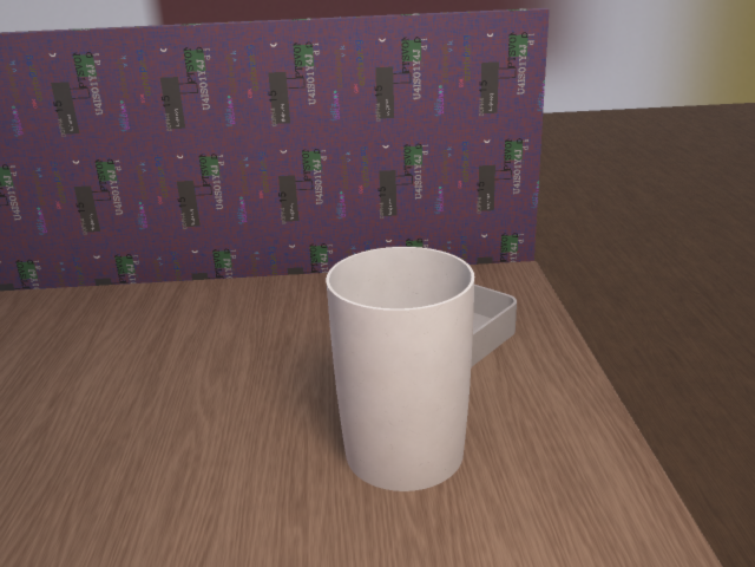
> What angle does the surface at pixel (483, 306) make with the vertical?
Roughly 0°.
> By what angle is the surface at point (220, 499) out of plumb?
Roughly 90°.
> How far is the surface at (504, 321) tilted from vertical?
Roughly 1°.
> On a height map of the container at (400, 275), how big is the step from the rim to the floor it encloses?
Roughly 200 mm.
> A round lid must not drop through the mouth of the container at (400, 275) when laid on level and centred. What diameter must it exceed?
Roughly 132 mm.
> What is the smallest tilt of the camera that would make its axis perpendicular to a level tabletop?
Roughly 64°.
